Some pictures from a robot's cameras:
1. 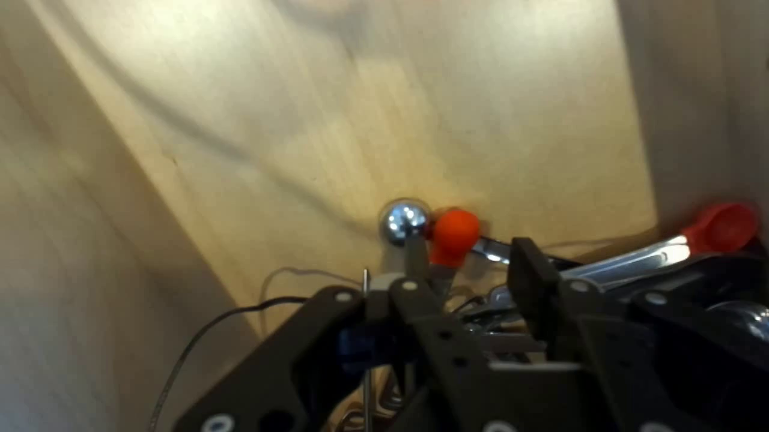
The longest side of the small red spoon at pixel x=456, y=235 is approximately 25 mm.
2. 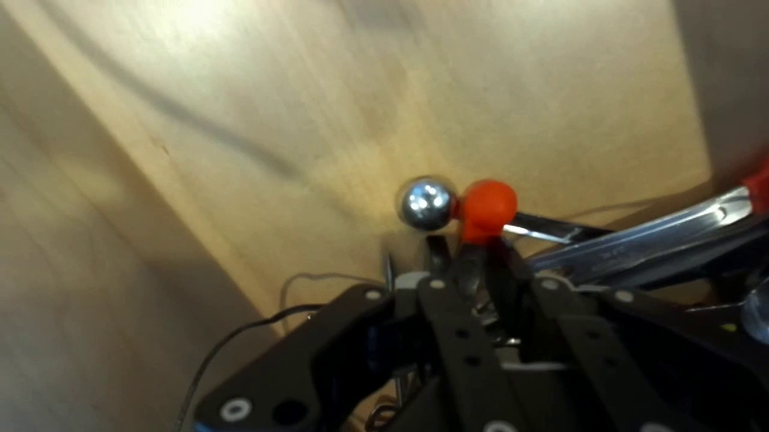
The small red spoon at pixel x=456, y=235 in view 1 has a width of 17 mm.
